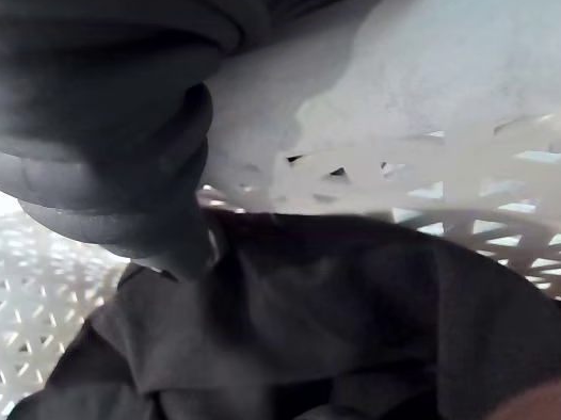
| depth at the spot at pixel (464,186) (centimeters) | 9.1 |
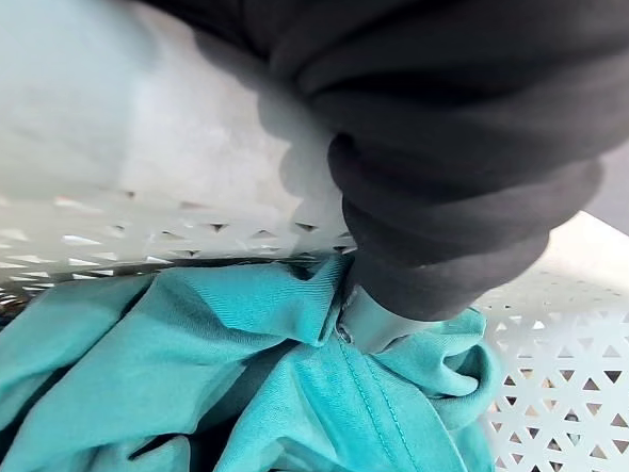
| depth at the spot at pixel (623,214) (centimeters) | 14.9 |
